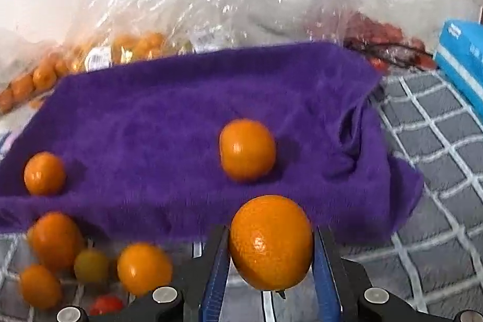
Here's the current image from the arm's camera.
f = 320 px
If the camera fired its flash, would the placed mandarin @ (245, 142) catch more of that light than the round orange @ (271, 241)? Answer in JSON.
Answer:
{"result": "no"}
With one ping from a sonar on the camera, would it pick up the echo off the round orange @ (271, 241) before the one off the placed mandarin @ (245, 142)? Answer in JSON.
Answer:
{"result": "yes"}
